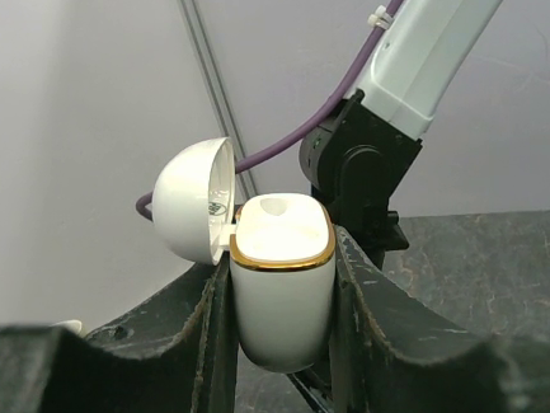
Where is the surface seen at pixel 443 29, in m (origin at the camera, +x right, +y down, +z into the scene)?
(0.109, -0.113, 0.309)

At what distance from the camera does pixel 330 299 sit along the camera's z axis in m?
0.11

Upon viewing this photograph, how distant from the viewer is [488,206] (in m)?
0.82

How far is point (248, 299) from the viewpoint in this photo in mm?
105

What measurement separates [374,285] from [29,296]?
737mm

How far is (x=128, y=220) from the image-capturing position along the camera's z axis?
0.86m

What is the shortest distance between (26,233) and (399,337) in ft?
2.47

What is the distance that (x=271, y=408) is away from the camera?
20.79 inches

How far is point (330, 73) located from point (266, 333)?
0.83 m

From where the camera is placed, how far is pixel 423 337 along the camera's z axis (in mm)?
75

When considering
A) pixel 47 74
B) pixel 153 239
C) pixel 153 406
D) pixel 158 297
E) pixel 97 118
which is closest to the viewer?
pixel 153 406

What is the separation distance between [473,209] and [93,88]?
666mm

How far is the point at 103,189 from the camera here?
0.83 meters

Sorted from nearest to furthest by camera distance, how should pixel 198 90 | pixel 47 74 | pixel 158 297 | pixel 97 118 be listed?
pixel 158 297, pixel 47 74, pixel 97 118, pixel 198 90

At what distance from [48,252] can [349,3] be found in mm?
619

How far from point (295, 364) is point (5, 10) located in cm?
78.3

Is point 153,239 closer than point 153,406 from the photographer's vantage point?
No

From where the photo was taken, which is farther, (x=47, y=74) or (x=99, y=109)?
(x=99, y=109)

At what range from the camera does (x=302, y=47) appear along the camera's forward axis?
89.7 cm

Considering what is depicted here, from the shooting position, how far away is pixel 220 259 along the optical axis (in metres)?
0.12

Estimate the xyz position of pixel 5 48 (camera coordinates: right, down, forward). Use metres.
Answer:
(-0.385, -0.225, 0.709)

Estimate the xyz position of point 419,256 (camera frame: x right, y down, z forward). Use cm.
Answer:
(21.3, 7.3, 73.1)

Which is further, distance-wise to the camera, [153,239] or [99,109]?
[153,239]
